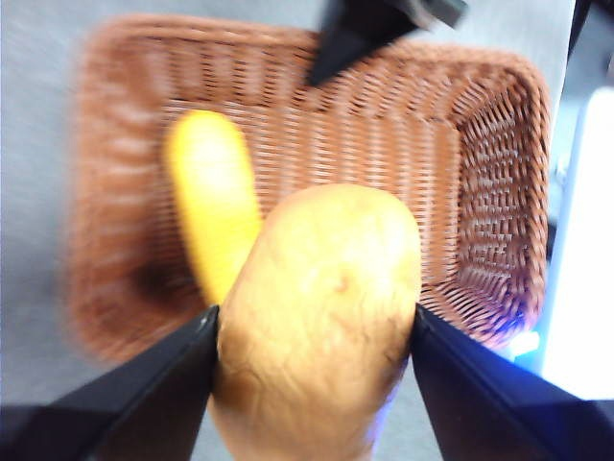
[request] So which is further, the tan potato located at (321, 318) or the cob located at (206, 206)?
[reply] Farther: the cob
